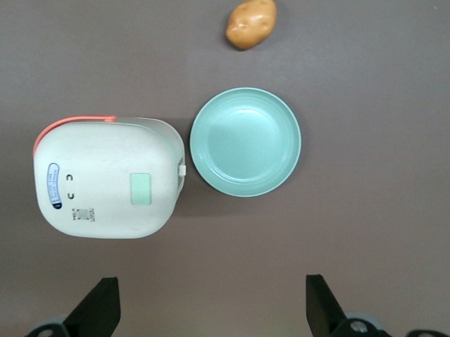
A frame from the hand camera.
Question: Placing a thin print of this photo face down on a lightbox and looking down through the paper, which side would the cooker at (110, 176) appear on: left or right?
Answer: right

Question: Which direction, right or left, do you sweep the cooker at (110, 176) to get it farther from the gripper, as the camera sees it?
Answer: left

